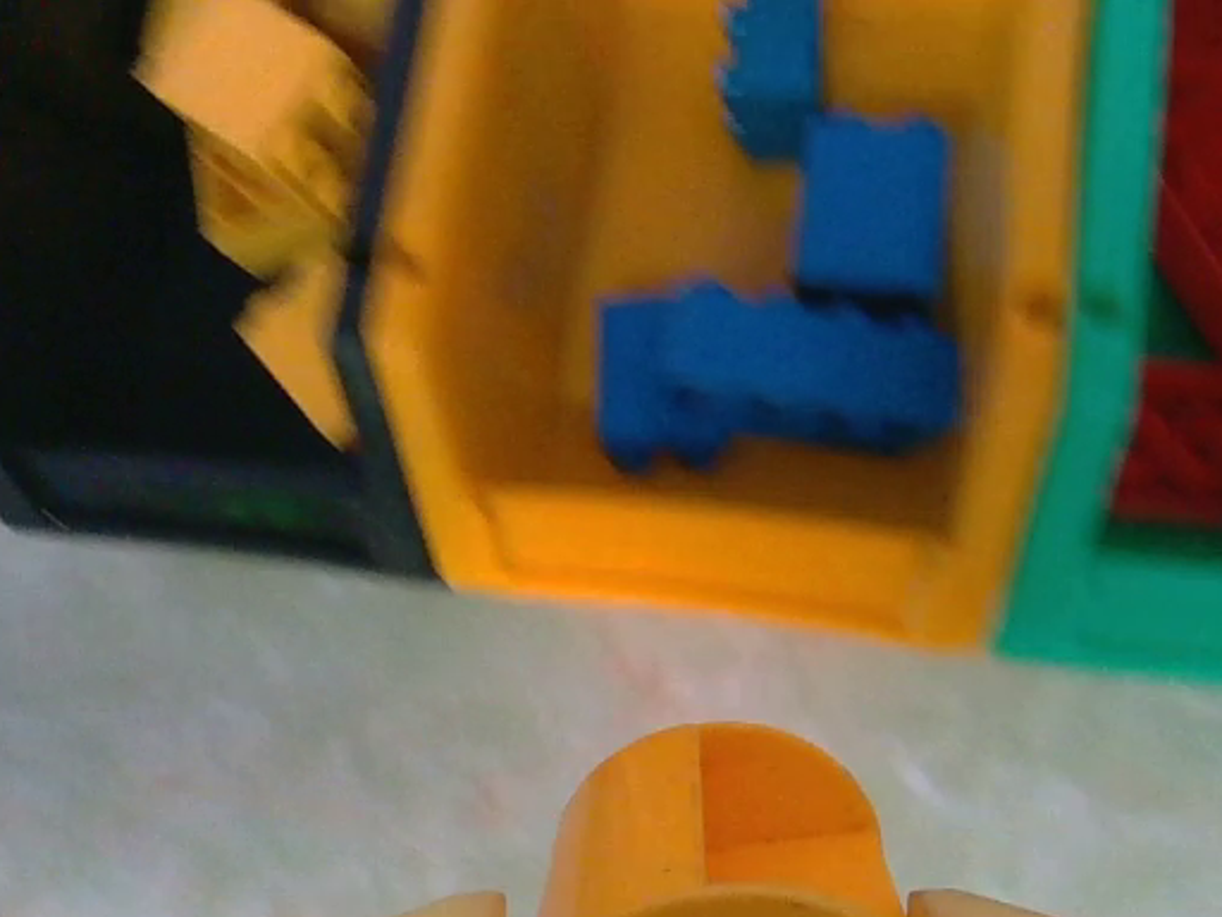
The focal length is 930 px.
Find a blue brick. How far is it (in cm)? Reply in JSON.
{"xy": [877, 177], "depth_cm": 20.5}
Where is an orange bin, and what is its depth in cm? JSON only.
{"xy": [571, 170], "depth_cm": 22.8}
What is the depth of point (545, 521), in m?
0.20
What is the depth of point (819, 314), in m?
0.19
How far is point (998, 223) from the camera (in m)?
0.17
